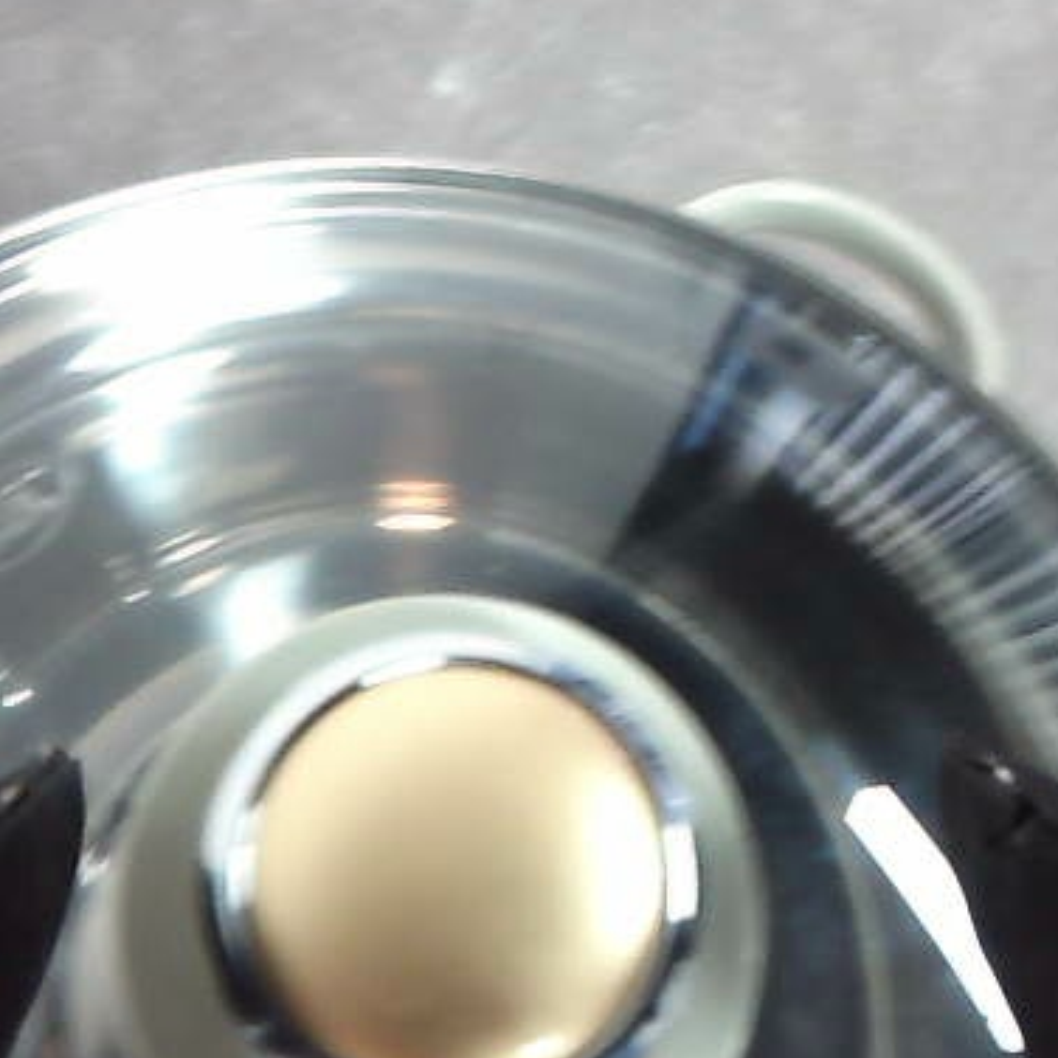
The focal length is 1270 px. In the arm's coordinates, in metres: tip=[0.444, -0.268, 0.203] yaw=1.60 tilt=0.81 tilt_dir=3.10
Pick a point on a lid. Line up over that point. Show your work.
Lid: pixel (437, 502)
Where the gripper would land: (512, 785)
Offset right in the picture ~ -0.008 m
Offset up in the picture ~ 0.084 m
Picture right, in the arm's axes = (cos(yaw), sin(yaw)) = (cos(1.60), sin(1.60)) = (-0.029, 1.000)
Picture up, in the arm's axes = (-sin(yaw), cos(yaw)) = (-1.000, -0.029)
Move = offset right * picture right + offset up * picture up = -0.008 * (-0.029, 1.000) + 0.084 * (-1.000, -0.029) = (-0.084, -0.010) m
Target = tip + move = (0.444, -0.268) + (-0.084, -0.010) = (0.360, -0.278) m
Length of the move = sqrt((-0.084)**2 + (-0.010)**2) = 0.085 m
Lined up to begin with (within 0.02 m)? 0.085 >= 0.02, so no
